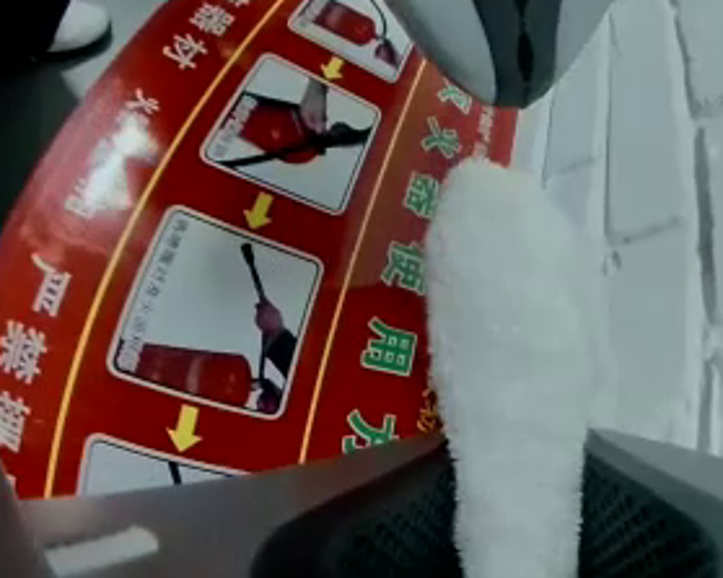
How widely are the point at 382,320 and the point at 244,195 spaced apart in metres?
0.07

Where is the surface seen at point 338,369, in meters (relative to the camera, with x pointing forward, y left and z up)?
(0.157, 0.009, -0.030)

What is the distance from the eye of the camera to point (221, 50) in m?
0.17

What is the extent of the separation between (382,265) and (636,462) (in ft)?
0.40

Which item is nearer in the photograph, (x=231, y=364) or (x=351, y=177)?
(x=231, y=364)

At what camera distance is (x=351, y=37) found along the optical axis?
18.5 centimetres

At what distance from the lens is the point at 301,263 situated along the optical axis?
0.16 meters

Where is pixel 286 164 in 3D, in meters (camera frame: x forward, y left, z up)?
(0.166, 0.033, 0.050)

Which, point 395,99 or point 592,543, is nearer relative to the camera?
point 592,543

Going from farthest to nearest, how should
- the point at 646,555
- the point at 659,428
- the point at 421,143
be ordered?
the point at 421,143, the point at 659,428, the point at 646,555

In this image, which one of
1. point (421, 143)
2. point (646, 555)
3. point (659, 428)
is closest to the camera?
point (646, 555)

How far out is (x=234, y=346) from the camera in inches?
5.88

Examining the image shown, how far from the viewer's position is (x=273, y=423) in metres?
0.15

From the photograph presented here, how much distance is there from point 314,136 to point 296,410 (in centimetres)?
11.0

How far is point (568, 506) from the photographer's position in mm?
74

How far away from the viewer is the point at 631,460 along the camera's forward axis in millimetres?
72

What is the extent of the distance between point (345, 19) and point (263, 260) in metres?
0.13

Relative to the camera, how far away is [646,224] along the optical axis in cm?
16.1

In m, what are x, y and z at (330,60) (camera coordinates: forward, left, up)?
(0.179, 0.022, 0.107)

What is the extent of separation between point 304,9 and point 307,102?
57mm

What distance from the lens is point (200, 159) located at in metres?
0.16

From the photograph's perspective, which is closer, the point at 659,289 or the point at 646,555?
the point at 646,555

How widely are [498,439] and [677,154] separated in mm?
184
